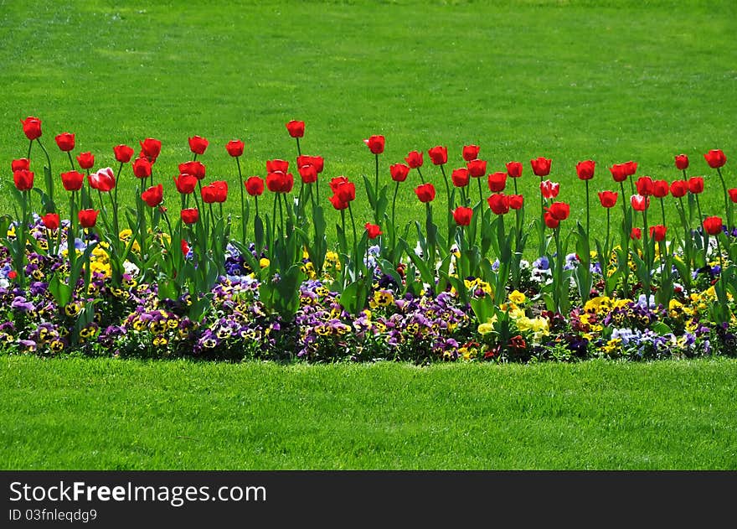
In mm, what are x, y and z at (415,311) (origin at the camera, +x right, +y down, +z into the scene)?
(292, 289, 13172)

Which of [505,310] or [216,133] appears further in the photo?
[216,133]

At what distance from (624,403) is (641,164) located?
1525 cm

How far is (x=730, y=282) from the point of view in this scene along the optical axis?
13.5 metres

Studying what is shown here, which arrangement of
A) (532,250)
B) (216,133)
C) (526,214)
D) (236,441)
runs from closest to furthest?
(236,441)
(532,250)
(526,214)
(216,133)

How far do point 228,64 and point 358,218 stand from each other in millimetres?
19952

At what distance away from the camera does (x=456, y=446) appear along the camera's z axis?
34.1ft

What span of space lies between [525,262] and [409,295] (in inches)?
67.0

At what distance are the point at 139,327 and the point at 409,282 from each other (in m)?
1.96

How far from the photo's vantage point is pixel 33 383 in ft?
38.4

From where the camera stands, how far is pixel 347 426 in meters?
10.8

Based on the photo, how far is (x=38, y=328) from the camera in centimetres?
1278

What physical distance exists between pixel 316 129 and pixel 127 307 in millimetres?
16948

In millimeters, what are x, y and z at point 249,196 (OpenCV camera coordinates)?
(-1240, -705, 22172)

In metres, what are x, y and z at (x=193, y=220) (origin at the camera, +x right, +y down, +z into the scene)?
(-1.06, -0.27, 12.84)

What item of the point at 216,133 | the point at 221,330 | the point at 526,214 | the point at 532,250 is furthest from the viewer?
the point at 216,133

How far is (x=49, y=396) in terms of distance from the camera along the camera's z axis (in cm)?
1134

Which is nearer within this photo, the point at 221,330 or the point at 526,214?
the point at 221,330

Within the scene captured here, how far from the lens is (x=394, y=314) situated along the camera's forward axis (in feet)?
42.9

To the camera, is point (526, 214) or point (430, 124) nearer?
point (526, 214)

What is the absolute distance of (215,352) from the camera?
12727 millimetres
